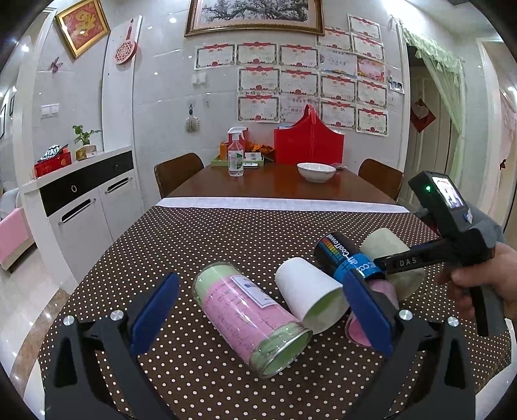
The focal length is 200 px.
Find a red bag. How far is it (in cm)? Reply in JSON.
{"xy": [309, 139], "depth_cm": 108.2}
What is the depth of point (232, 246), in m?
0.387
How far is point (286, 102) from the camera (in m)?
1.164
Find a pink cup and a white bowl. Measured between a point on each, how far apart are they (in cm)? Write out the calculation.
Pink cup: pixel (357, 331), depth ≈ 18.9 cm
White bowl: pixel (316, 171), depth ≈ 77.1 cm
Difference across the image ≈ 34.1 cm
Depth difference = 77.1 - 18.9 = 58.2 cm
Straight-line distance = √(difference across the image² + depth difference²) = √(34.1² + 58.2²) = 67.5 cm
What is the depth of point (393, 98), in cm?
105.9
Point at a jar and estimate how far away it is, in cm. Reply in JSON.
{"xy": [249, 317], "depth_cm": 16.7}
